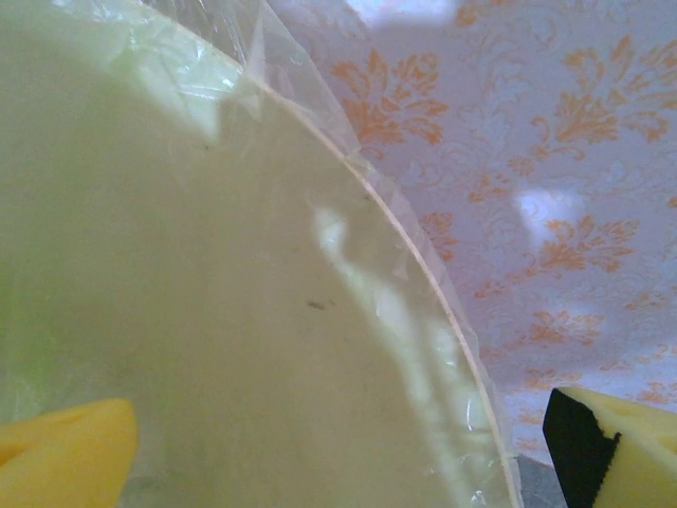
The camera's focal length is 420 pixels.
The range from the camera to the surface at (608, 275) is 251 millimeters.
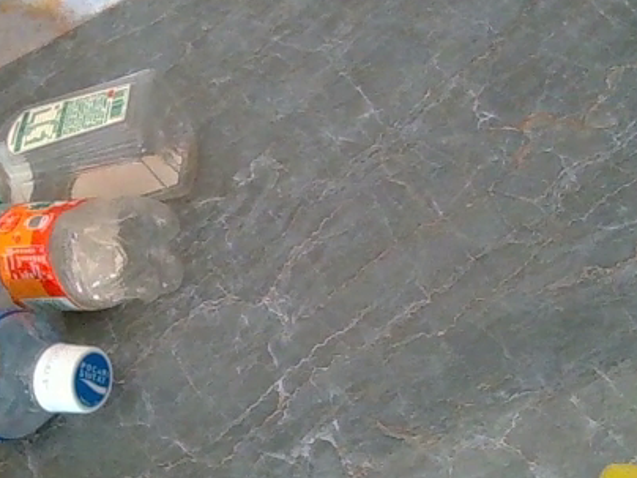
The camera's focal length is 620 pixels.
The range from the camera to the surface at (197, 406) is 287 millimeters.
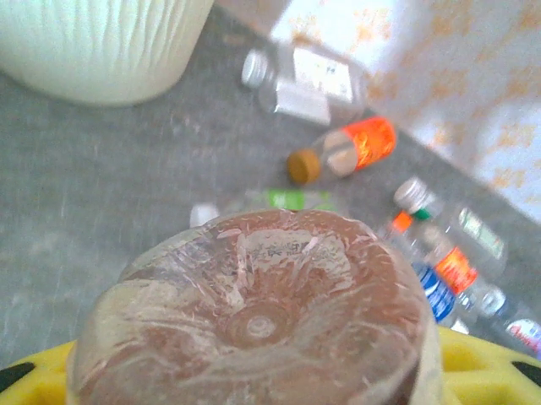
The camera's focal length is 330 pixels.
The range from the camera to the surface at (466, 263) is 398 millimeters.
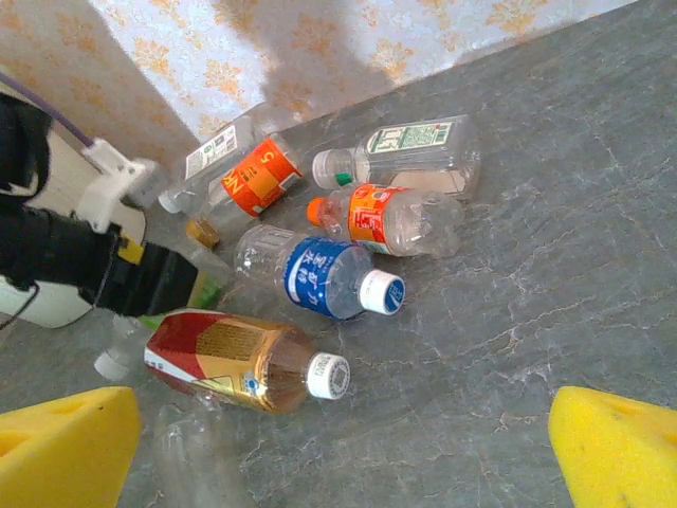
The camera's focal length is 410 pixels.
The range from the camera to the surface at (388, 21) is 461 millimeters.
